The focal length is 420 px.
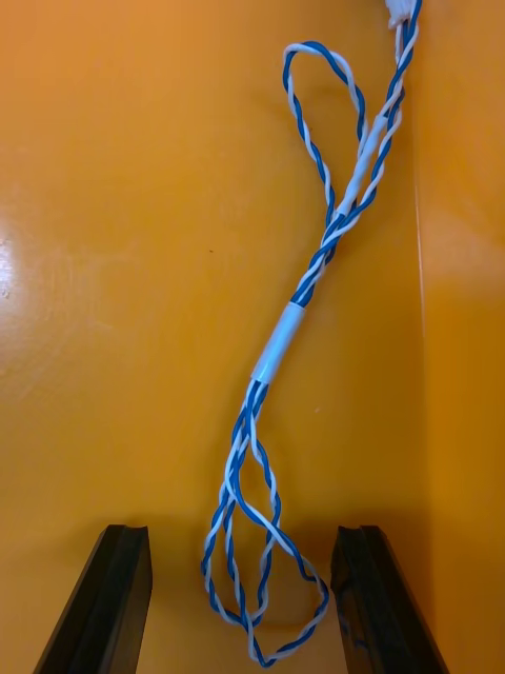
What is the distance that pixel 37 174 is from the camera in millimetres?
99

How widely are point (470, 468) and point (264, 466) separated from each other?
0.156ft

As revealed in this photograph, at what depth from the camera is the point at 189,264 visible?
0.102 meters

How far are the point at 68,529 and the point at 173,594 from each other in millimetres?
32

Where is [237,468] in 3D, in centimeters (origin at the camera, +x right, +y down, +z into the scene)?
(-0.1, 3.1, 9.9)

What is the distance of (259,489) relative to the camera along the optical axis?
10.5 cm

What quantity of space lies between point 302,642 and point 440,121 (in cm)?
13.3

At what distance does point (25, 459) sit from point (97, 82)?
9.3cm

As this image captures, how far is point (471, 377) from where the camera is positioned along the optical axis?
93 millimetres

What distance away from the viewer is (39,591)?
0.104 m

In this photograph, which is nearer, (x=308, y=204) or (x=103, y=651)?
(x=103, y=651)

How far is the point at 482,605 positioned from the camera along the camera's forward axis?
95 mm

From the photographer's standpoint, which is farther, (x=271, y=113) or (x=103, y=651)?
(x=271, y=113)

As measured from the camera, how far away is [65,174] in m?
0.099

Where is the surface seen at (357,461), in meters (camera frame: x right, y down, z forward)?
(0.029, 0.032, 0.107)

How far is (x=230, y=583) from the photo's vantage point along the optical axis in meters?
0.107

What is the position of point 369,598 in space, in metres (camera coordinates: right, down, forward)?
(0.025, 0.052, 0.081)

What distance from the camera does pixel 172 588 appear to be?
0.106m

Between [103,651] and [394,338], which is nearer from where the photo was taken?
[103,651]

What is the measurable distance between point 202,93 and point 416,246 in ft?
0.213

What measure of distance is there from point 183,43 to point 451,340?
0.095m
